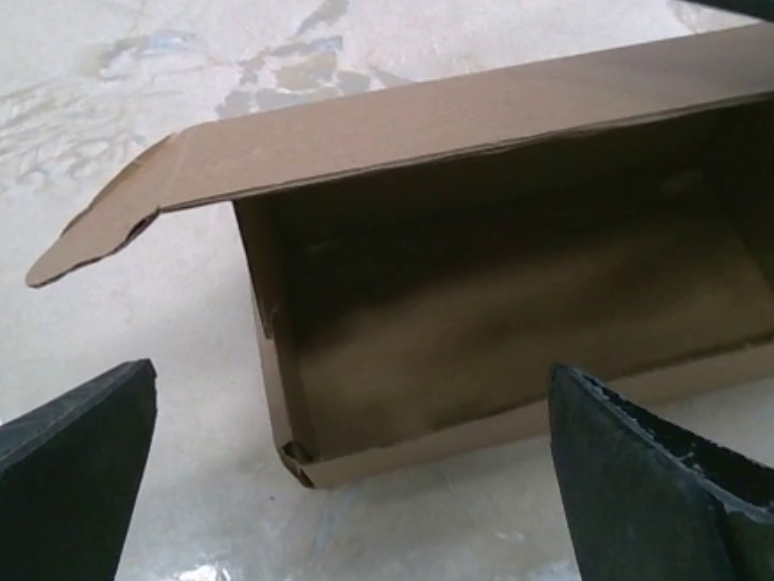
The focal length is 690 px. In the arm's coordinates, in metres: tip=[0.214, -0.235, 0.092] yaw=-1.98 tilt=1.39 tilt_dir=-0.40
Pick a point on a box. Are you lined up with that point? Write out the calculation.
Box: pixel (633, 214)
Where the gripper would land if it went straight down: (369, 462)
Error right in the image ≈ 0.100 m
Error up in the image ≈ 0.098 m
Image right, in the arm's axes = (cos(yaw), sin(yaw)) = (cos(-1.98), sin(-1.98)) = (-0.398, -0.917)
Image up, in the arm's axes = (-sin(yaw), cos(yaw)) = (0.917, -0.398)
Move = error right × image right + error up × image up = 0.100 × (-0.398, -0.917) + 0.098 × (0.917, -0.398) = (0.050, -0.131) m
Goal = tip + move = (0.214, -0.235) + (0.050, -0.131) = (0.264, -0.366) m
Distance to move = √(0.050² + (-0.131)²) = 0.140 m
Lined up (within 0.02 m)? 0.140 ≥ 0.02, so no
